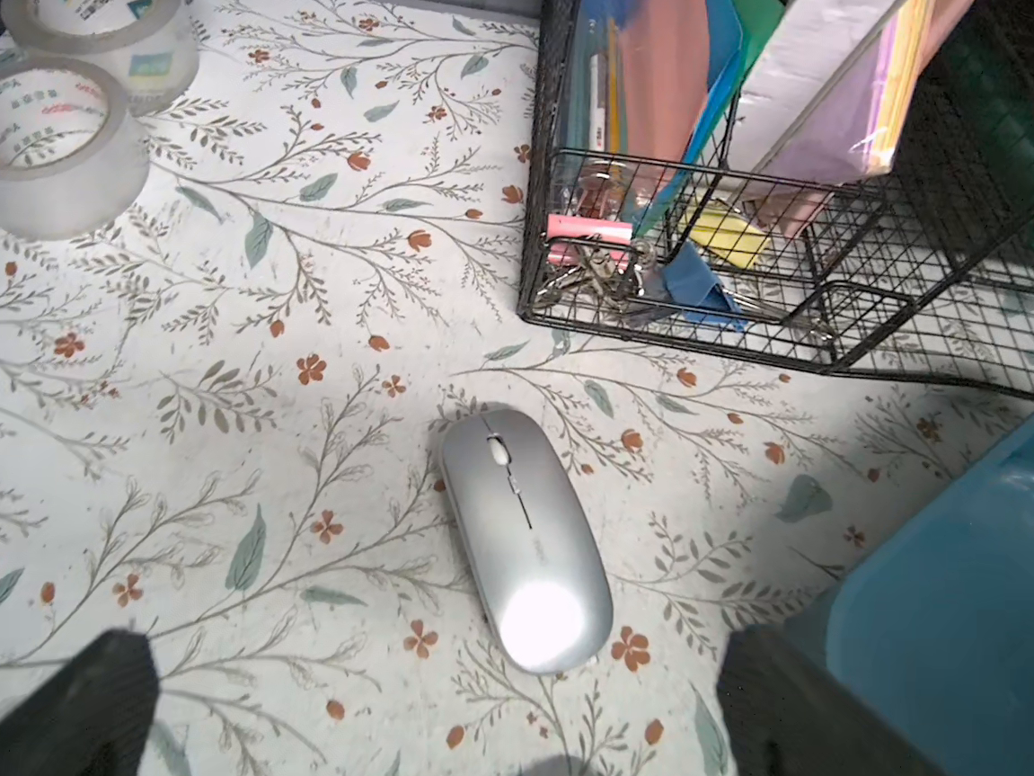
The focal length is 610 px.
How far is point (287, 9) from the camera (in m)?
0.491
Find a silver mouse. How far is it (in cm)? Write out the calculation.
Pixel: (529, 531)
Edge pixels: (468, 560), (587, 517)
Size in the image = sqrt((587 - 468)**2 + (560 - 517)**2) = 127 px
Actual size ~ 5.6 cm
Depth = focal length * actual size / size in the image = 610 * 5.6 / 127 = 26.9 cm
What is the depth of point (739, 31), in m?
0.301
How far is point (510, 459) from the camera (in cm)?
28.5
